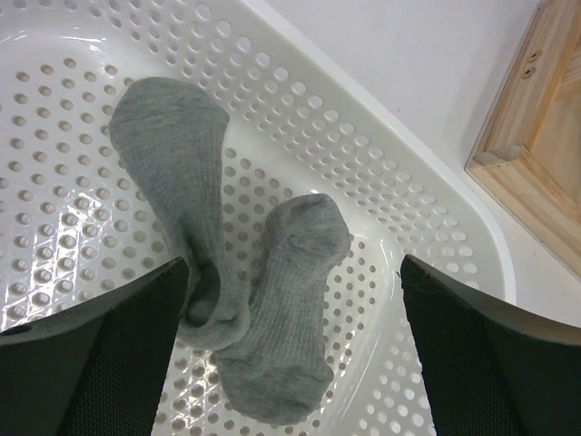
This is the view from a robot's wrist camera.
**Question:** What's the depth of pixel (218, 260) in this frame?
1. 202 millimetres 2. 356 millimetres 3. 115 millimetres
**Answer:** 1

**Question:** Does the camera see pixel (526, 135) from a shorter distance than pixel (278, 168)?
1. No 2. Yes
**Answer:** 1

**Question:** how far behind pixel (317, 320), depth-wise, is pixel (482, 49)?
1. 120 millimetres 2. 189 millimetres 3. 48 millimetres 4. 76 millimetres
**Answer:** 1

**Question:** Tell me how far into the scene pixel (117, 27) sits, measured from the camera.
1. 564 millimetres 2. 194 millimetres 3. 331 millimetres
**Answer:** 2

**Question:** what is distance of pixel (300, 282) to the camera
1. 219 millimetres 2. 471 millimetres
**Answer:** 1

**Question:** Please estimate how far pixel (317, 320) lies from pixel (300, 282).
1. 21 millimetres 2. 32 millimetres
**Answer:** 2

